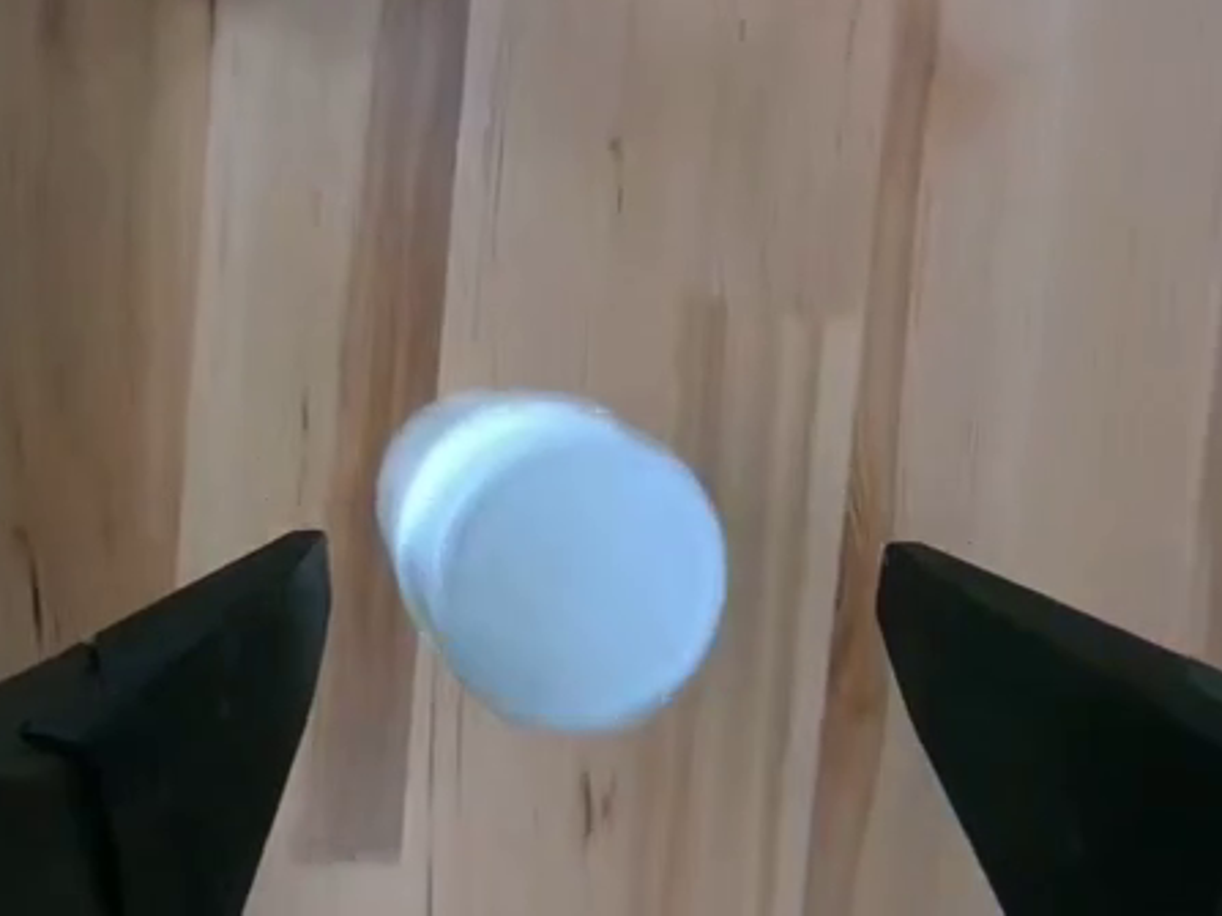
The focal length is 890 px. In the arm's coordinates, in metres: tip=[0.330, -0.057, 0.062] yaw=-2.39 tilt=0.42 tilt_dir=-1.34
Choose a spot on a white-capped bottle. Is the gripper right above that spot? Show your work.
White-capped bottle: at (553, 561)
Going straight down, the gripper lands at: (619, 587)
Error right in the image ≈ -0.009 m
Error up in the image ≈ 0.003 m
Image right, in the arm's axes = (cos(yaw), sin(yaw)) = (cos(-2.39), sin(-2.39)) = (-0.731, -0.683)
Image up, in the arm's axes = (-sin(yaw), cos(yaw)) = (0.683, -0.731)
Move = error right * image right + error up * image up = -0.009 * (-0.731, -0.683) + 0.003 * (0.683, -0.731) = (0.009, 0.004) m
New position = tip + move = (0.330, -0.057) + (0.009, 0.004) = (0.339, -0.053) m
Distance to move = sqrt(0.009^2 + 0.004^2) = 0.010 m
Lined up (within 0.02 m)? 0.010 < 0.02, so yes
